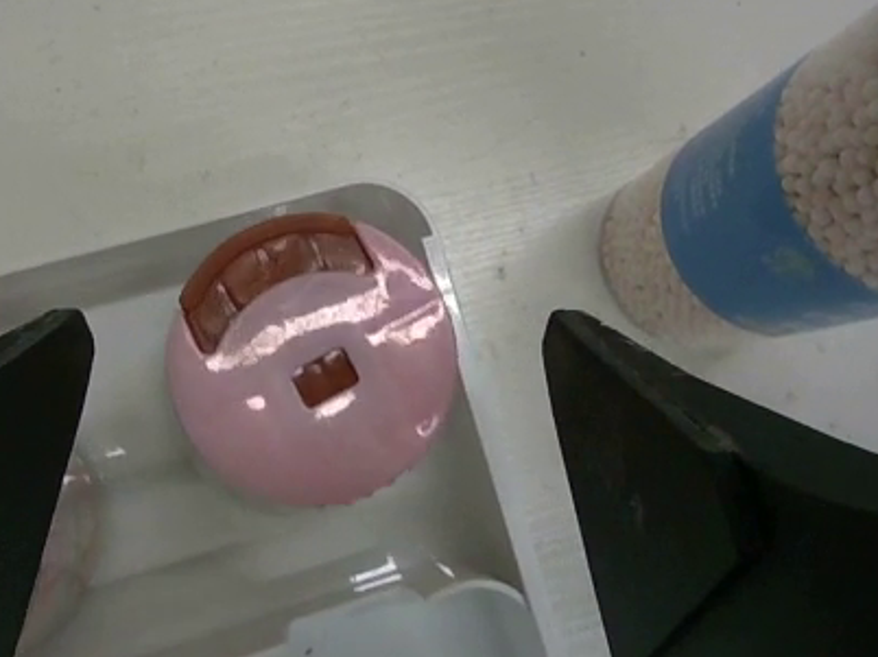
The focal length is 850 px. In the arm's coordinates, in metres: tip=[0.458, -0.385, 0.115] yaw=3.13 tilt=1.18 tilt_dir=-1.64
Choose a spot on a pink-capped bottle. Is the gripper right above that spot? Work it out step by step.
Pink-capped bottle: at (313, 383)
Going straight down, the gripper lands at: (313, 331)
Gap right in the image ≈ -0.001 m
Gap up in the image ≈ -0.011 m
Image right, in the arm's axes = (cos(yaw), sin(yaw)) = (cos(3.13), sin(3.13)) = (-1.000, 0.012)
Image up, in the arm's axes = (-sin(yaw), cos(yaw)) = (-0.012, -1.000)
Move = gap right · image right + gap up · image up = -0.001 · (-1.000, 0.012) + (-0.011) · (-0.012, -1.000) = (0.001, 0.011) m
Target = tip + move = (0.458, -0.385) + (0.001, 0.011) = (0.459, -0.374) m
Distance to move = √(0.001² + 0.011²) = 0.011 m
Lined up (within 0.02 m)? 0.011 < 0.02, so yes
